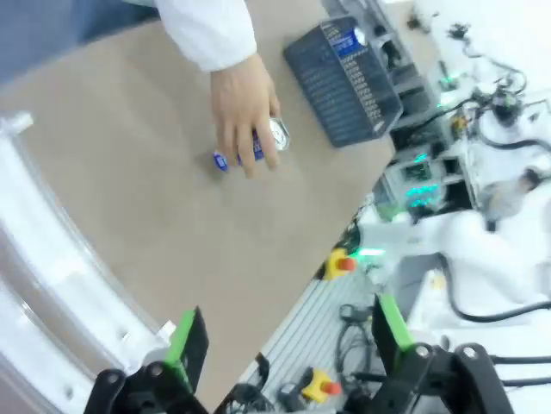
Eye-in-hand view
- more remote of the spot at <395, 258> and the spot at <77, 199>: The spot at <395, 258>.
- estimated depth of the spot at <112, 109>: 40.1 centimeters.
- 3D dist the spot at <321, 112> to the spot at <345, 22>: 24.9 centimeters.
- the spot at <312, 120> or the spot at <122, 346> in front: The spot at <122, 346>.
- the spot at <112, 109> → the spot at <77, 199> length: 14.2 centimeters.
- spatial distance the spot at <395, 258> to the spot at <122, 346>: 82.8 centimeters.
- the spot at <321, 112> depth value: 70.6 centimeters.
